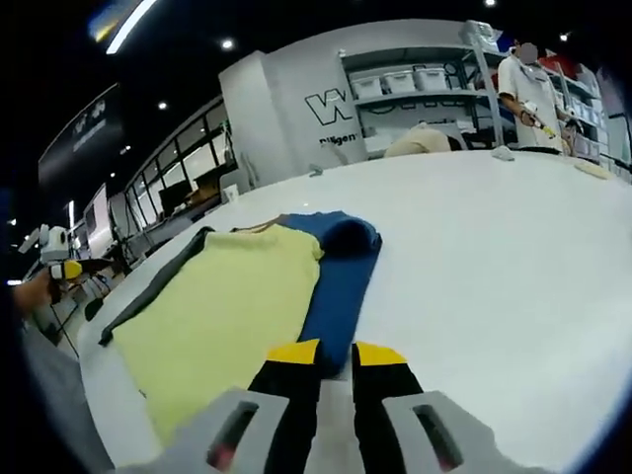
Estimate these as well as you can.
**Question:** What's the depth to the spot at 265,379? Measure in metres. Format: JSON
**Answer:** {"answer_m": 0.067}

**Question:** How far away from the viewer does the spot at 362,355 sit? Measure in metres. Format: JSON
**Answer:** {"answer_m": 0.085}

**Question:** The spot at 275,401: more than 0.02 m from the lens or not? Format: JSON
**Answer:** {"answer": true}

